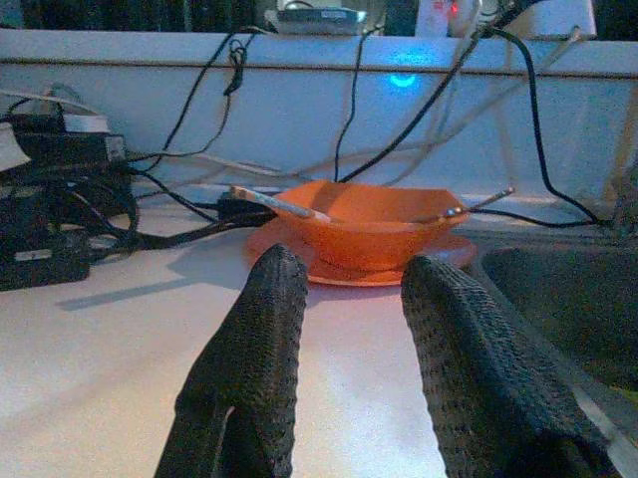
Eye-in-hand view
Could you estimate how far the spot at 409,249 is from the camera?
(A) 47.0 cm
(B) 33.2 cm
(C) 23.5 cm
B
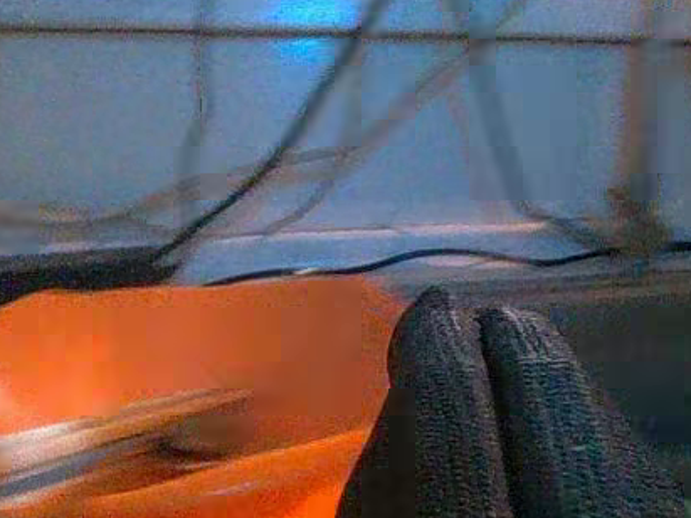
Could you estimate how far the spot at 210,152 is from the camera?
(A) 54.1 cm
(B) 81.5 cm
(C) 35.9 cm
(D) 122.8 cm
A
